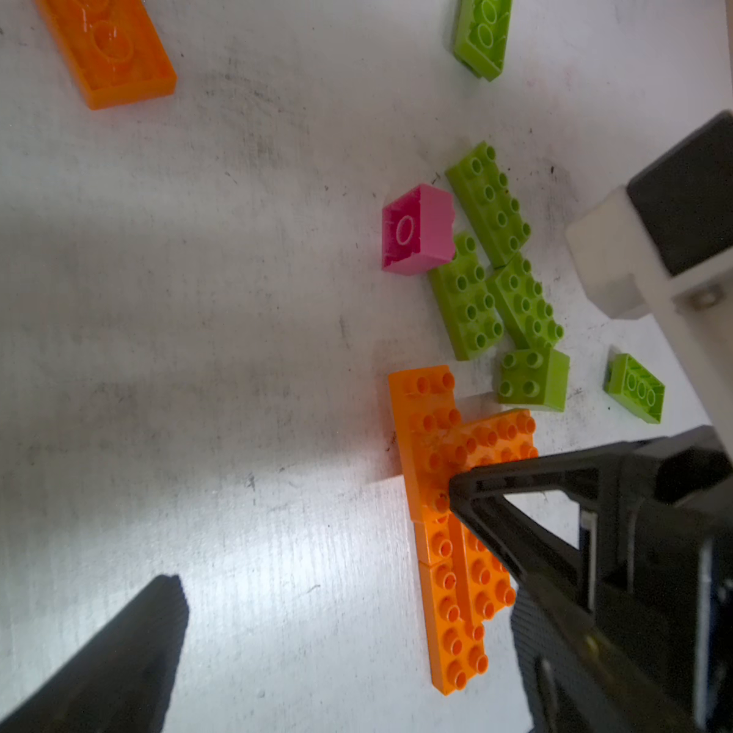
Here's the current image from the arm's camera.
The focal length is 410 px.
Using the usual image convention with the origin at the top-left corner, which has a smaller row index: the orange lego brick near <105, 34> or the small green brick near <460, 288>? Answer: the orange lego brick
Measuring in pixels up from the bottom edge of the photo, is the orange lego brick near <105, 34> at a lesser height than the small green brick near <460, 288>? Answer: no
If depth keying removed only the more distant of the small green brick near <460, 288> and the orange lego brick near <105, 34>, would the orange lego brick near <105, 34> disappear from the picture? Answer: no
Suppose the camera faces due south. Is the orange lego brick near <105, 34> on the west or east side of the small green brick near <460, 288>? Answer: east
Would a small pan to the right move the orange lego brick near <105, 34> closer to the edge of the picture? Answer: yes
